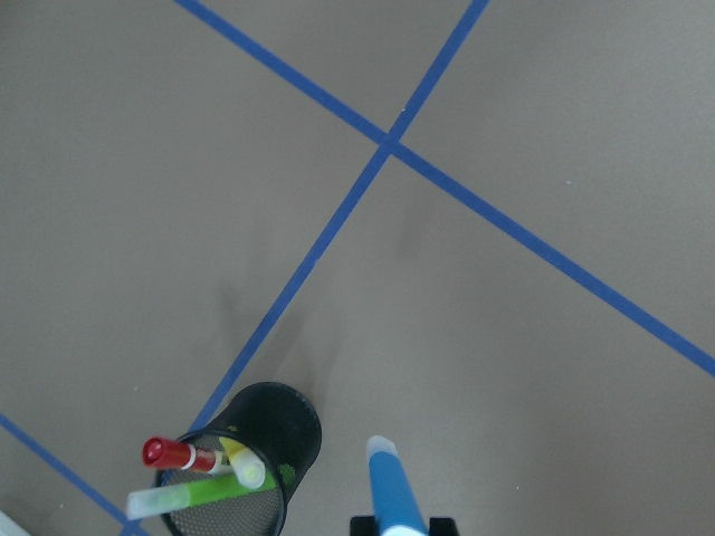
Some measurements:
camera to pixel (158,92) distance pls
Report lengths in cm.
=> 40.6 cm
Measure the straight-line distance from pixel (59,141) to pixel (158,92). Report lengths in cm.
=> 9.9 cm
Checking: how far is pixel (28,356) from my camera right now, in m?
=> 0.458 m
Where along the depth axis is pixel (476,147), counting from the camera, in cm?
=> 36.4 cm
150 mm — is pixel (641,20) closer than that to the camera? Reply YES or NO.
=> NO
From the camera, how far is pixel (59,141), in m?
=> 0.427 m
